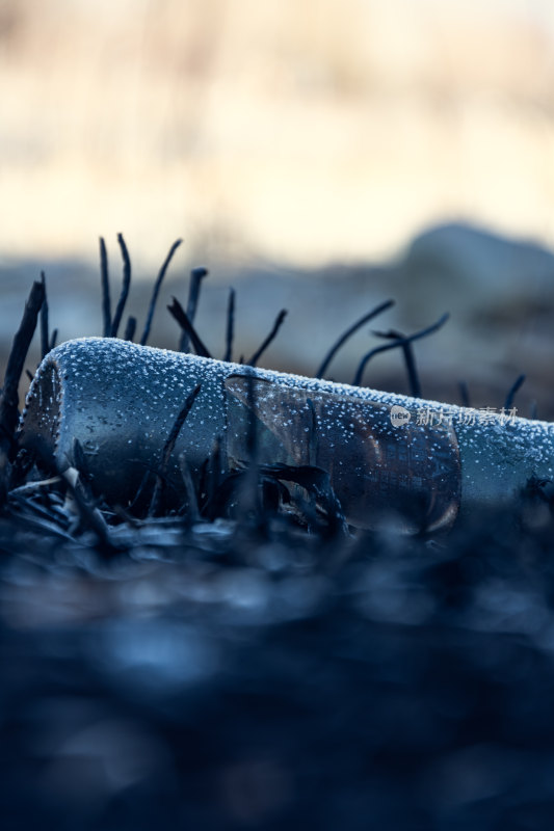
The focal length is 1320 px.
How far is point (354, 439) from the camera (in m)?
0.607
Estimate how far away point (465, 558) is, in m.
0.389
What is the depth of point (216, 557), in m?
0.391
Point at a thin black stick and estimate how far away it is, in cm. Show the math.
Pixel: (170, 449)
Edge pixels: (148, 514), (199, 383)
Apparent size = √((199 - 148)² + (514 - 383)²) = 141 px
True size ≈ 5.4 cm
Depth = focal length · true size / apparent size = 1320 · 5.4 / 141 = 50.6 cm
